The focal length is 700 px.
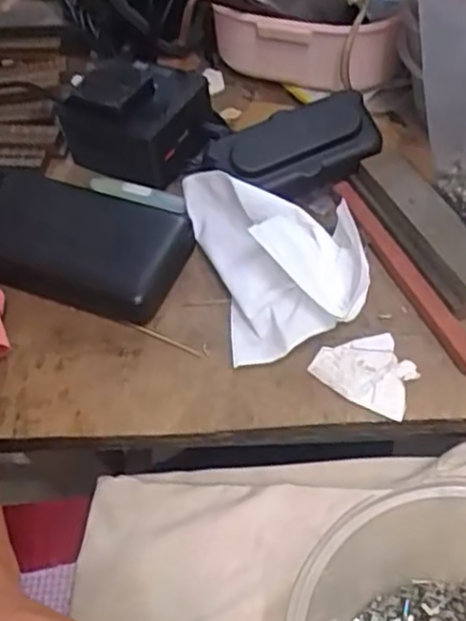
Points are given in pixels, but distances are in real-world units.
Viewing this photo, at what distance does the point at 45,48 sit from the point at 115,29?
0.232 feet

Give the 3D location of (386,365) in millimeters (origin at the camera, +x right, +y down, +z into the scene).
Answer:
(81, 29, 369)

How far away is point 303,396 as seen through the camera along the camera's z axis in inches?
14.58

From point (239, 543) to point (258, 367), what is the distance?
0.091 metres

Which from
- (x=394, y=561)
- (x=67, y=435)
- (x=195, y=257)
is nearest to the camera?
(x=394, y=561)

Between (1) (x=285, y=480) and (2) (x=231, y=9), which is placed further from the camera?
(2) (x=231, y=9)

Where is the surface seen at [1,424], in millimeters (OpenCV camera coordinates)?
(-122, 60, 371)

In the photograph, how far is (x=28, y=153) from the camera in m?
0.487

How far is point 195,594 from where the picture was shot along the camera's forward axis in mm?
333

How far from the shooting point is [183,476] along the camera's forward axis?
0.381 m

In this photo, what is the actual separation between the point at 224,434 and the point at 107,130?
0.206 meters

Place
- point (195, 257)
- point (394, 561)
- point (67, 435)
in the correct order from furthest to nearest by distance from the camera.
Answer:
point (195, 257), point (67, 435), point (394, 561)

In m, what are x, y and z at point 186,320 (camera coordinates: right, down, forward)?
(-0.027, 0.006, 0.408)

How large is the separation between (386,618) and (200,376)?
0.150 m

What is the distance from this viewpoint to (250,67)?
1.692 feet

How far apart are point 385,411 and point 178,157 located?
21.7cm

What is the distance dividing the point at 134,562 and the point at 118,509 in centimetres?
3.2

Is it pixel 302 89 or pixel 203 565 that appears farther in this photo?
pixel 302 89

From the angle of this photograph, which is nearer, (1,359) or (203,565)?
(203,565)

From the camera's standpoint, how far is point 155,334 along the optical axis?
15.70 inches

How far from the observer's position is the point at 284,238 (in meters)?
0.386

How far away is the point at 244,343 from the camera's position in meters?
0.387

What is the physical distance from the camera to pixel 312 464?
0.383 meters
